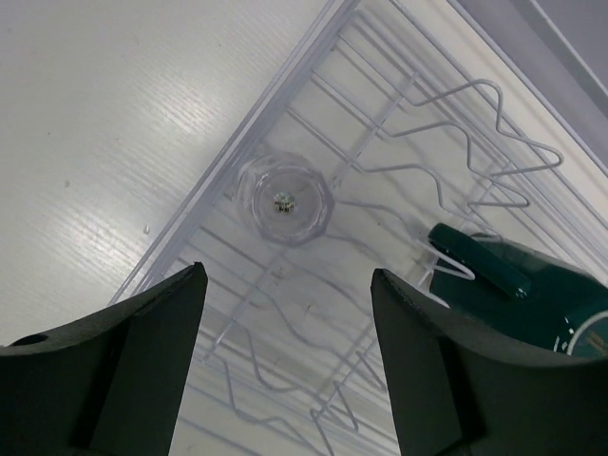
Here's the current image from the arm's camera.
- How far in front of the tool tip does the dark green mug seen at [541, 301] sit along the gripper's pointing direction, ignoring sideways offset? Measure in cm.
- 2.5 cm
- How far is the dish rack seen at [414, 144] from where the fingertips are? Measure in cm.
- 20.3 cm
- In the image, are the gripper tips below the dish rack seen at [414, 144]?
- yes
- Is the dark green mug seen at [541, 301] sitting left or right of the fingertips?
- right
